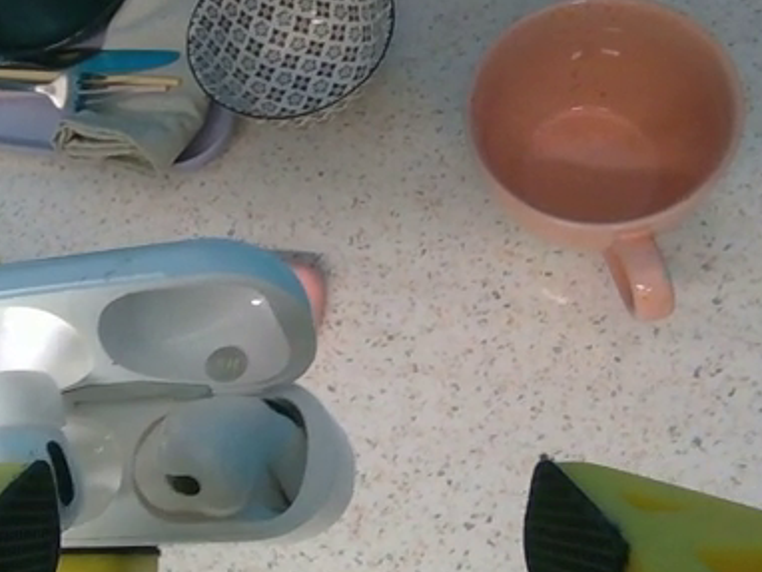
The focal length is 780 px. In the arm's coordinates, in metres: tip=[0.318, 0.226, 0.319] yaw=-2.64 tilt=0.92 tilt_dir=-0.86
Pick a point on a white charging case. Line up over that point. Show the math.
White charging case: pixel (326, 475)
Spot straight below the gripper: (321, 509)
Offset right in the image ≈ 0.001 m
Offset up in the image ≈ 0.005 m
Image right, in the arm's axes = (cos(yaw), sin(yaw)) = (cos(-2.64), sin(-2.64)) = (-0.877, -0.481)
Image up, in the arm's axes = (-sin(yaw), cos(yaw)) = (0.481, -0.877)
Move = offset right × image right + offset up × image up = 0.001 × (-0.877, -0.481) + 0.005 × (0.481, -0.877) = (0.002, -0.005) m
Target = tip + move = (0.318, 0.226) + (0.002, -0.005) = (0.320, 0.221) m
Length of the move = √(0.002² + (-0.005)²) = 0.005 m
Lined up already (within 0.02 m)? 0.005 < 0.02, so yes
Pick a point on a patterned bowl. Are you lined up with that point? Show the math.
Patterned bowl: pixel (292, 28)
Spot straight below the gripper: (321, 509)
Offset right in the image ≈ -0.072 m
Offset up in the image ≈ 0.296 m
Image right, in the arm's axes = (cos(yaw), sin(yaw)) = (cos(-2.64), sin(-2.64)) = (-0.877, -0.481)
Image up, in the arm's axes = (-sin(yaw), cos(yaw)) = (0.481, -0.877)
Move = offset right × image right + offset up × image up = -0.072 × (-0.877, -0.481) + 0.296 × (0.481, -0.877) = (0.206, -0.225) m
Target = tip + move = (0.318, 0.226) + (0.206, -0.225) = (0.524, 0.001) m
Length of the move = √(0.206² + (-0.225)²) = 0.305 m
Lined up (within 0.02 m)? 0.305 ≥ 0.02, so no
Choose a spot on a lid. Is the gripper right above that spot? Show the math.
Lid: pixel (116, 323)
Spot straight below the gripper: (321, 509)
Offset right in the image ≈ -0.021 m
Offset up in the image ≈ 0.023 m
Image right, in the arm's axes = (cos(yaw), sin(yaw)) = (cos(-2.64), sin(-2.64)) = (-0.877, -0.481)
Image up, in the arm's axes = (-sin(yaw), cos(yaw)) = (0.481, -0.877)
Move = offset right × image right + offset up × image up = -0.021 × (-0.877, -0.481) + 0.023 × (0.481, -0.877) = (0.029, -0.010) m
Target = tip + move = (0.318, 0.226) + (0.029, -0.010) = (0.347, 0.216) m
Length of the move = √(0.029² + (-0.010)²) = 0.031 m
Lined up (within 0.02 m)? 0.031 ≥ 0.02, so no
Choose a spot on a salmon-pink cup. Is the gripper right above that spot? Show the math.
Salmon-pink cup: pixel (605, 124)
Spot straight below the gripper: (321, 509)
Offset right in the image ≈ 0.094 m
Offset up in the image ≈ 0.205 m
Image right, in the arm's axes = (cos(yaw), sin(yaw)) = (cos(-2.64), sin(-2.64)) = (-0.877, -0.481)
Image up, in the arm's axes = (-sin(yaw), cos(yaw)) = (0.481, -0.877)
Move = offset right × image right + offset up × image up = 0.094 × (-0.877, -0.481) + 0.205 × (0.481, -0.877) = (0.016, -0.225) m
Target = tip + move = (0.318, 0.226) + (0.016, -0.225) = (0.334, 0.001) m
Length of the move = √(0.016² + (-0.225)²) = 0.226 m
Lined up (within 0.02 m)? 0.226 ≥ 0.02, so no
